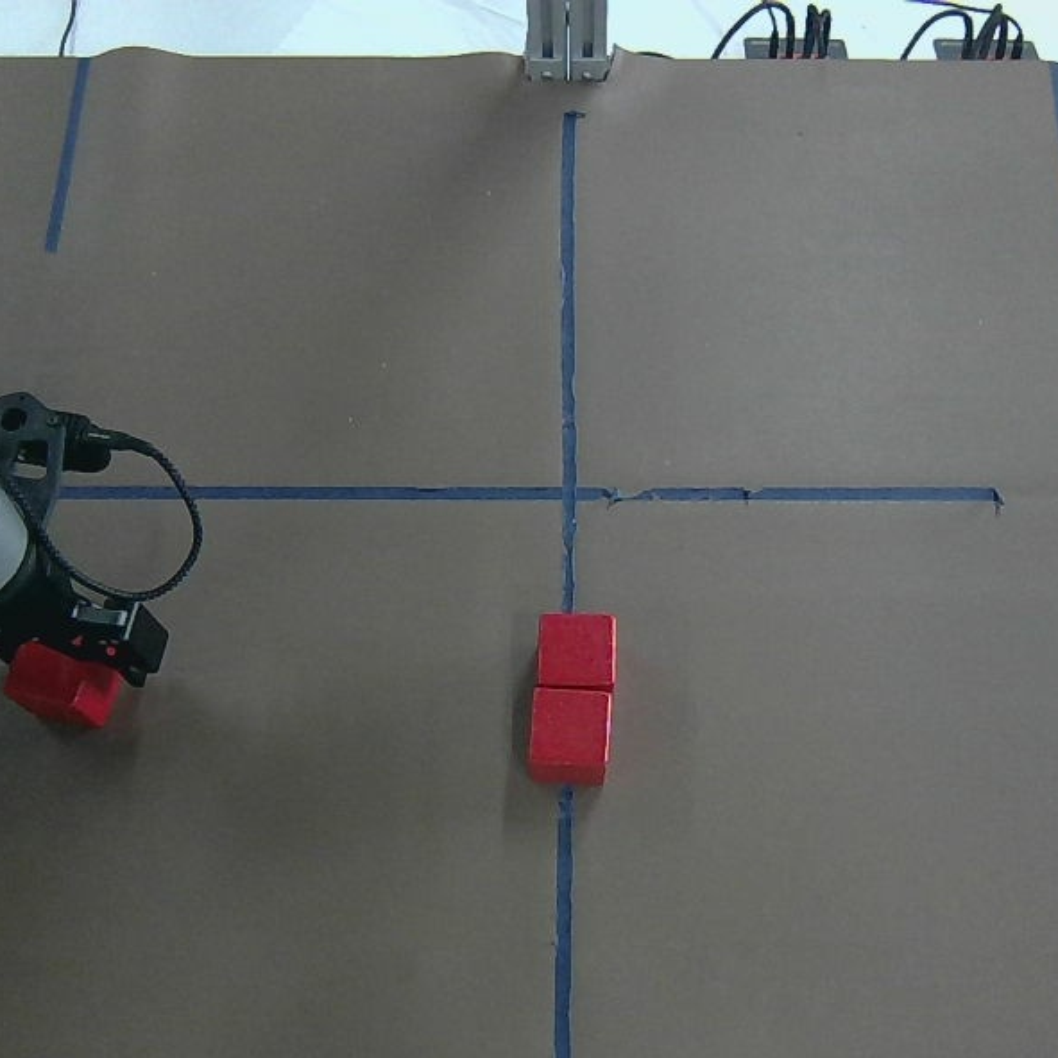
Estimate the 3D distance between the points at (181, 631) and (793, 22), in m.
0.77
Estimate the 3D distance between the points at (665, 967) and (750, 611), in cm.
24.8
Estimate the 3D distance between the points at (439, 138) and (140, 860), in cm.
61.0
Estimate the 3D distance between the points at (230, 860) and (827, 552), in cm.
45.5
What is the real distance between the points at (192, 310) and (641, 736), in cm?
47.4
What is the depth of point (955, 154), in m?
1.01
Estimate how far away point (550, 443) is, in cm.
91.1
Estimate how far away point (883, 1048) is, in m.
0.77
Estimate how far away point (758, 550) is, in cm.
88.6
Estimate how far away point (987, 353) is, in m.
0.94
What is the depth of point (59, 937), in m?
0.79
